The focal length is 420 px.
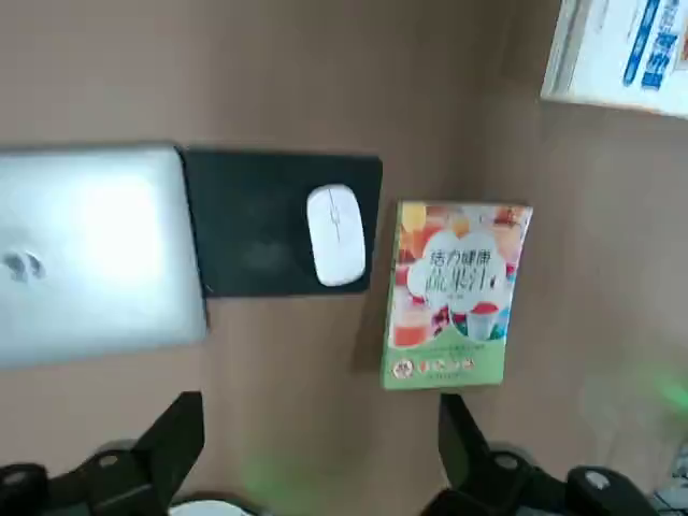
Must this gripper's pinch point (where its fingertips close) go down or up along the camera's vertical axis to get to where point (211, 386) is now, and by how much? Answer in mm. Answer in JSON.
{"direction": "down", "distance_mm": 97}

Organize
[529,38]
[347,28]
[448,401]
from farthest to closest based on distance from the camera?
1. [529,38]
2. [347,28]
3. [448,401]

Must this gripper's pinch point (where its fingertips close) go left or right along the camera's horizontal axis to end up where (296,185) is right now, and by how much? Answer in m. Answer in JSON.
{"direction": "left", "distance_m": 0.044}

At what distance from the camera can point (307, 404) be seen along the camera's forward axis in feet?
1.807

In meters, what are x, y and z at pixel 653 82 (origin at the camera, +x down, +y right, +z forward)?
(-0.200, 0.338, 0.455)

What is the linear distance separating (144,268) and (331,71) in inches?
10.66

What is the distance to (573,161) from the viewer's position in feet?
1.716

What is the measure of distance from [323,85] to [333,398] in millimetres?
386

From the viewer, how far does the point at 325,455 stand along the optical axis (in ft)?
1.944

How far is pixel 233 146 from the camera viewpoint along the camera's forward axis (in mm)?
409

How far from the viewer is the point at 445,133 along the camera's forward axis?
0.464 m

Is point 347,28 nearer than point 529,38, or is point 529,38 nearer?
point 347,28

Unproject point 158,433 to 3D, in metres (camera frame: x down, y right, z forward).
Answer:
(0.046, -0.050, 0.112)

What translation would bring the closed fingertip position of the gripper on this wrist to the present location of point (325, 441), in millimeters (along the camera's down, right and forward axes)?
(198, -21, 426)

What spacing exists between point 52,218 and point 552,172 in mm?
552

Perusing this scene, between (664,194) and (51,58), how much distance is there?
0.740m

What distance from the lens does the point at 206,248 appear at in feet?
1.434

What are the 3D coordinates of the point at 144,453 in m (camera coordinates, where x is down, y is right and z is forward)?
(0.049, -0.052, 0.106)

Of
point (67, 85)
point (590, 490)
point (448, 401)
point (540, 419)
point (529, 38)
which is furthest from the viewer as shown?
point (540, 419)

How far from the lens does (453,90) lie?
44.8 cm

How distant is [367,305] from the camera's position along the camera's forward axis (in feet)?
1.710

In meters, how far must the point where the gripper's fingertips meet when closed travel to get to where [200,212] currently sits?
0.317

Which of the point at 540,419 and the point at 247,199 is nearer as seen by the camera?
the point at 247,199

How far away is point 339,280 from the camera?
18.60 inches

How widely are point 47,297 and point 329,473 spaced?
1.425 feet

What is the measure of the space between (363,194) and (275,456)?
37.6cm
